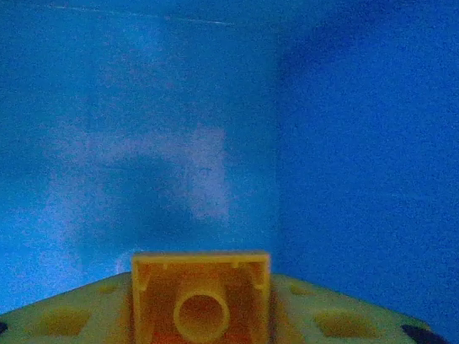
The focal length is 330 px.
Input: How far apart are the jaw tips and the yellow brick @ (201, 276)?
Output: Approximately 14 millimetres.
